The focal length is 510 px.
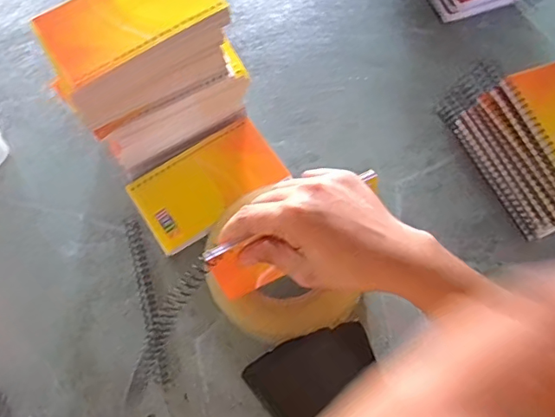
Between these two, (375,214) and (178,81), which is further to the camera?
(178,81)

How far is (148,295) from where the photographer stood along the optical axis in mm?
465

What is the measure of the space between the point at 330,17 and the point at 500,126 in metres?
0.252

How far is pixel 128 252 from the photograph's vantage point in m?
0.483

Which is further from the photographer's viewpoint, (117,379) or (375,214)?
(117,379)

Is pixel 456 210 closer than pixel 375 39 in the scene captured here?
Yes

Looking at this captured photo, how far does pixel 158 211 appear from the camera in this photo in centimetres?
46.7

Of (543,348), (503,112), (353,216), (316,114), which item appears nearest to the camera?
(543,348)

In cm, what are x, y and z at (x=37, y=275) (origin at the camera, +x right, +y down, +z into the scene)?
(-22.2, 6.2, 48.4)

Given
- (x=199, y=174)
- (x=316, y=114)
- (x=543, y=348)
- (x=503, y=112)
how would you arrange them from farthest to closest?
(x=316, y=114) > (x=199, y=174) > (x=503, y=112) > (x=543, y=348)

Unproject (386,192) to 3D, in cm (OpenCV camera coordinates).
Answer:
(10.6, -1.5, 49.3)

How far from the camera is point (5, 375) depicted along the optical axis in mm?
450

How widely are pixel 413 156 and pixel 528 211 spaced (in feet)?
0.393

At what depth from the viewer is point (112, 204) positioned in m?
0.505

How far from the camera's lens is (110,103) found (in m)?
0.408

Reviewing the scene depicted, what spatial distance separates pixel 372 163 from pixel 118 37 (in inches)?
10.08

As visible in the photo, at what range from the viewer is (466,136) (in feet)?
1.579

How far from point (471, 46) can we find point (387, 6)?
10.5 cm

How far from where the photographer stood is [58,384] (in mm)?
443

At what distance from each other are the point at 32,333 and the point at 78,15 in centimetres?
27.4

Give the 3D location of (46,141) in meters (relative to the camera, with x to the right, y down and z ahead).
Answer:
(-0.239, -0.069, 0.543)

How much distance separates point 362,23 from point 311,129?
0.149 m

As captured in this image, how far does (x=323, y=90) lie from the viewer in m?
0.549
